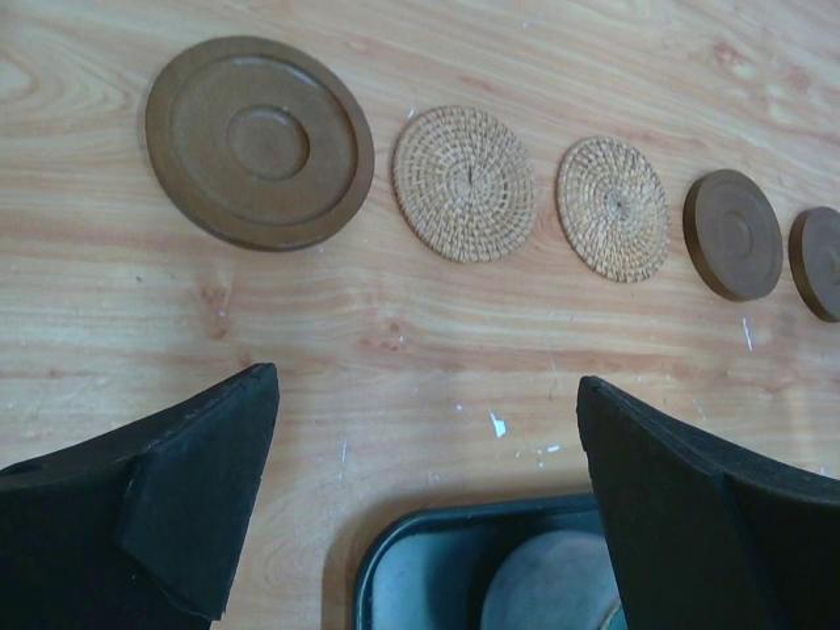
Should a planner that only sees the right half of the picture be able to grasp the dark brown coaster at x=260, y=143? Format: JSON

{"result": "no"}

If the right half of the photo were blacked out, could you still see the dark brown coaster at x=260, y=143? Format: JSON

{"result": "yes"}

